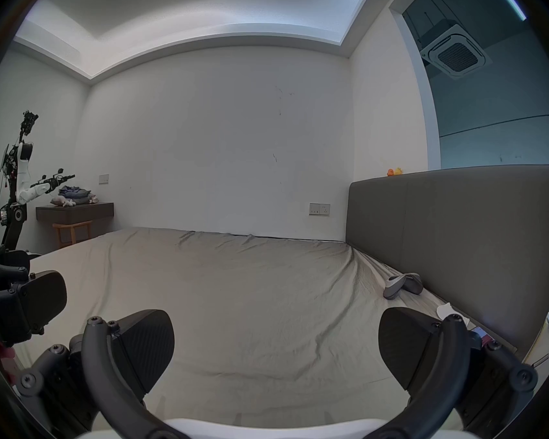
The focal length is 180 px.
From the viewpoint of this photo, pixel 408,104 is 70 cm away.
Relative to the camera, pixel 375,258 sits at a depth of 97 cm.
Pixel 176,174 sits 139 cm from the camera.
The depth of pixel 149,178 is 138 cm.
